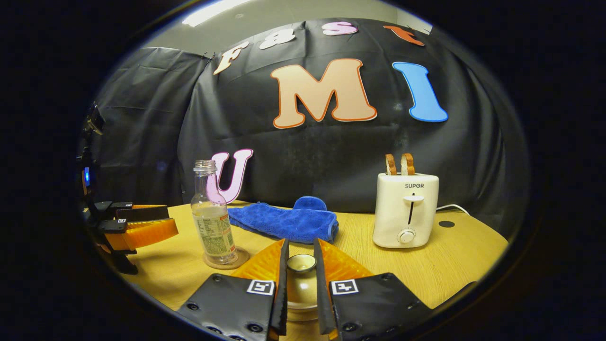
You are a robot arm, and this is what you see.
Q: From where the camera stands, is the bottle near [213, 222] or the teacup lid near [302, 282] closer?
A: The teacup lid.
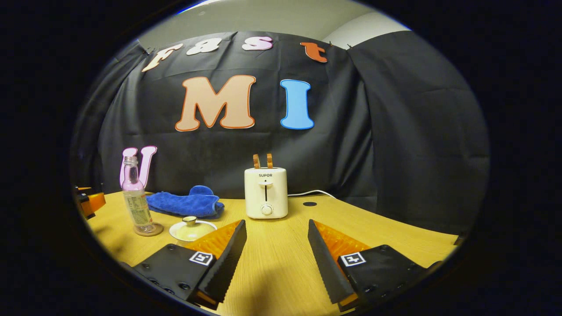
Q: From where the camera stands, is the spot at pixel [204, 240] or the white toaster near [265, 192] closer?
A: The spot at pixel [204, 240].
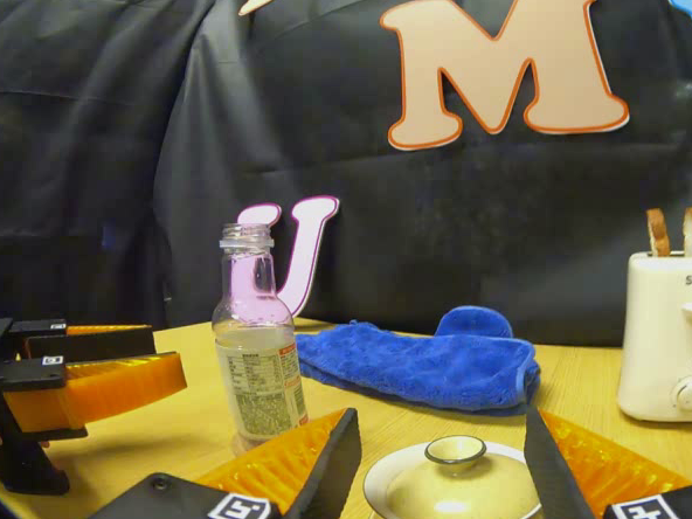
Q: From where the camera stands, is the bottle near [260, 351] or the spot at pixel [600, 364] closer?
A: The bottle near [260, 351].
